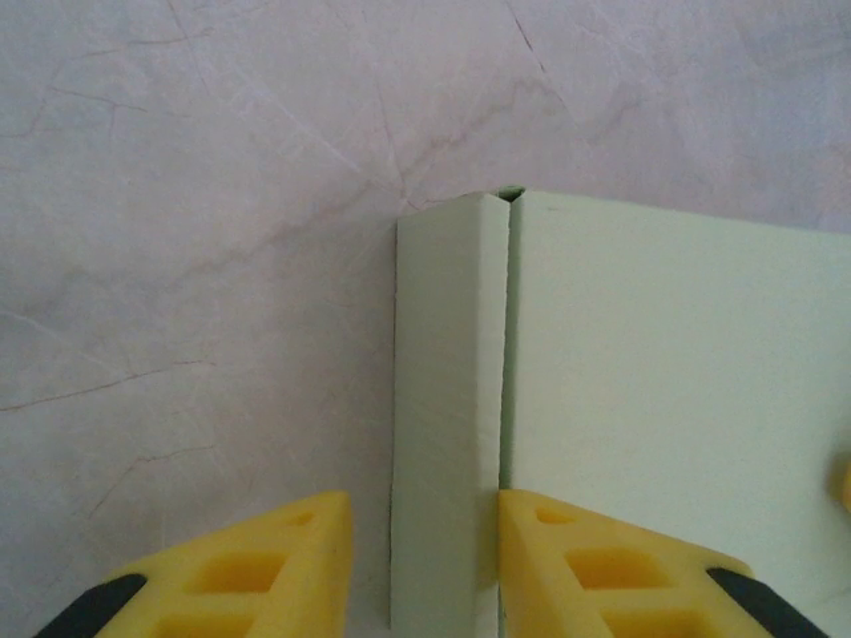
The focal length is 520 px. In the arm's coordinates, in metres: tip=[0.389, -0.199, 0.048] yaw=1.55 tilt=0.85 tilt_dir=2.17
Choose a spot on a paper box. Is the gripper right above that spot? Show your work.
Paper box: at (638, 399)
Spot straight below the gripper: (333, 482)
Gap right in the image ≈ 0.052 m
Gap up in the image ≈ 0.017 m
Image right, in the arm's axes = (cos(yaw), sin(yaw)) = (cos(1.55), sin(1.55)) = (0.021, 1.000)
Image up, in the arm's axes = (-sin(yaw), cos(yaw)) = (-1.000, 0.021)
Move = gap right × image right + gap up × image up = 0.052 × (0.021, 1.000) + 0.017 × (-1.000, 0.021) = (-0.016, 0.052) m
Goal = tip + move = (0.389, -0.199) + (-0.016, 0.052) = (0.373, -0.147) m
Distance to move = √((-0.016)² + 0.052²) = 0.054 m
Lined up (within 0.02 m)? 0.054 ≥ 0.02, so no
